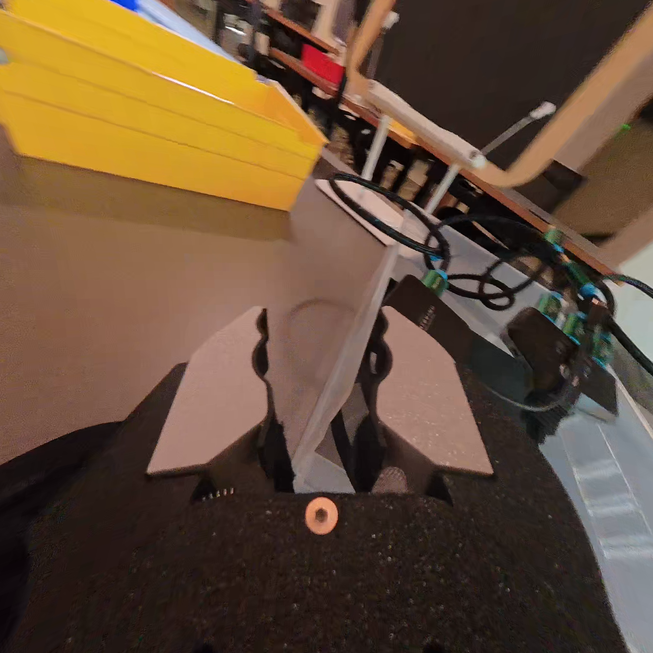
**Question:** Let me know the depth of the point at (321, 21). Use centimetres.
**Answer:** It's roughly 261.0 centimetres from the lens.

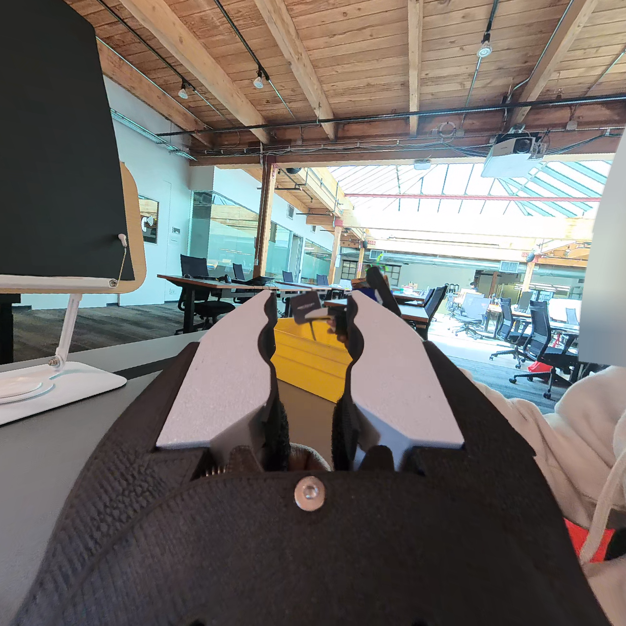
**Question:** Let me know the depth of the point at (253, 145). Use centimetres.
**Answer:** It's roughly 497.2 centimetres from the lens.

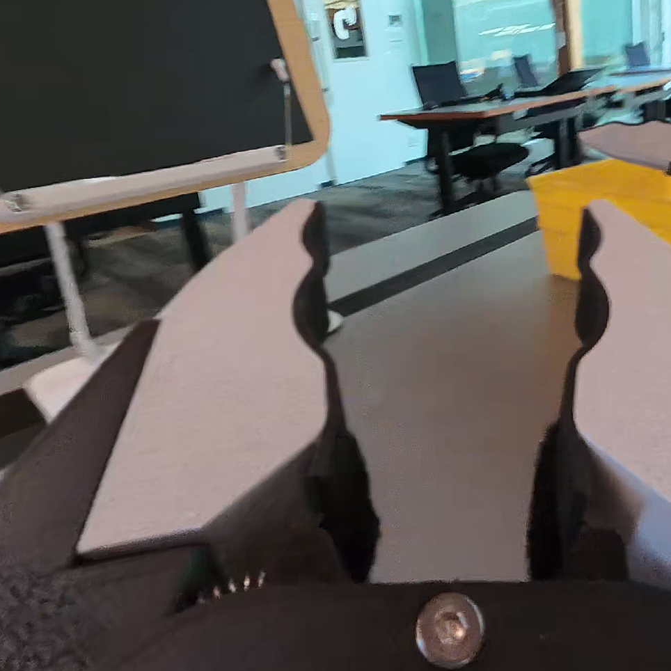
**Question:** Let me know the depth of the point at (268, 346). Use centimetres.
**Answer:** It's roughly 9.0 centimetres from the lens.

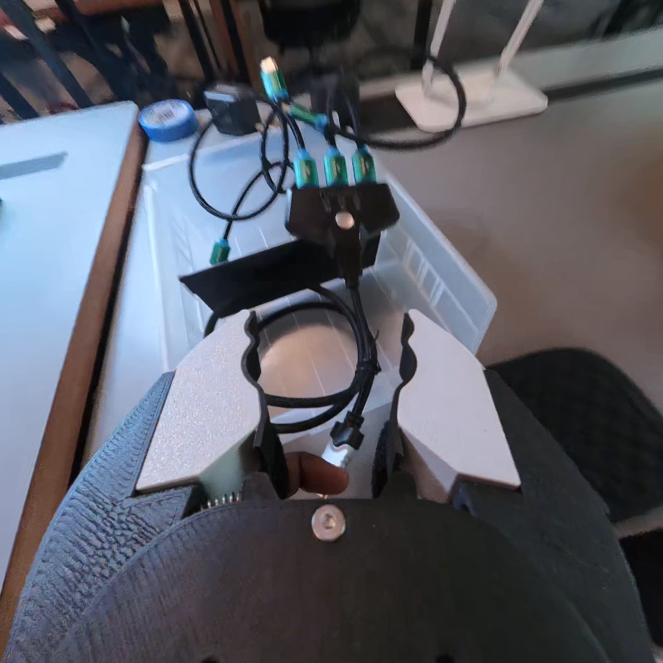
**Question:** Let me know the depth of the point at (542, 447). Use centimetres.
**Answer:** It's roughly 6.6 centimetres from the lens.

